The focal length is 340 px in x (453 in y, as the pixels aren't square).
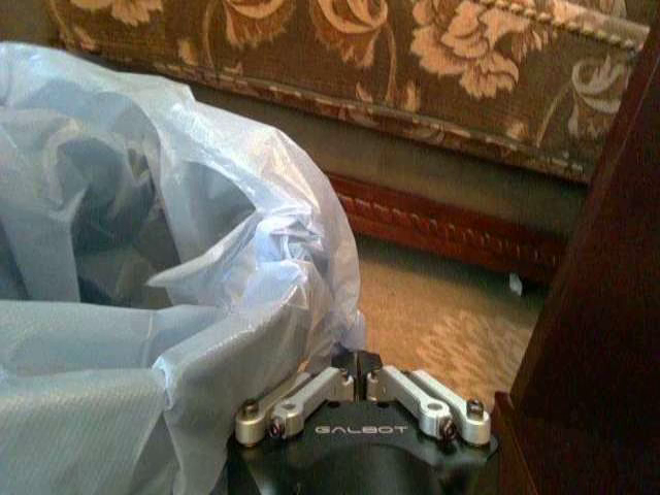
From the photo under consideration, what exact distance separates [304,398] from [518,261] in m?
0.727

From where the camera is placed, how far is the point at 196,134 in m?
0.206

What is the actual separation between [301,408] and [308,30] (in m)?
0.543

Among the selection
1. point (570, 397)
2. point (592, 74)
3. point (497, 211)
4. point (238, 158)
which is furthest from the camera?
point (497, 211)

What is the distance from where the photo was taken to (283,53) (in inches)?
22.48

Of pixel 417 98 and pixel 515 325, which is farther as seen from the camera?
pixel 515 325

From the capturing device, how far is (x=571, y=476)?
0.358m

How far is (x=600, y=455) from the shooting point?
389 mm

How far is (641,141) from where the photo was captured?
0.315m

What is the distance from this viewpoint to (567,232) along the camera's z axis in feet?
2.347

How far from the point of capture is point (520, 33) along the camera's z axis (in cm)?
54.7

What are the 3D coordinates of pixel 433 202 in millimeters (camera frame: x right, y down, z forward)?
(213, -81, 710)

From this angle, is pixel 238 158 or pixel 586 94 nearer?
pixel 238 158

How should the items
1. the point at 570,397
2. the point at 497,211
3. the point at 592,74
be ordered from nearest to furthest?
1. the point at 570,397
2. the point at 592,74
3. the point at 497,211

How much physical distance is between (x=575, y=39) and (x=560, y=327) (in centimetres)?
39.6

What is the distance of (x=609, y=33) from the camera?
1.817 feet

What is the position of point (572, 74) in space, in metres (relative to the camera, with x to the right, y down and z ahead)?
(0.398, -0.223, 0.552)

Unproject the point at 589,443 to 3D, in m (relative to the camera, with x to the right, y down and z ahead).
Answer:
(0.307, 0.170, 0.398)

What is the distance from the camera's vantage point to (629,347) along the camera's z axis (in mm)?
373

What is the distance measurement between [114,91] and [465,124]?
1.693ft

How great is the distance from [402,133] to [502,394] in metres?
0.365

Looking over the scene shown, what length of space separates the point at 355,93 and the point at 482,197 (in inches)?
12.86

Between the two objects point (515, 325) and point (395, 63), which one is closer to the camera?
point (395, 63)
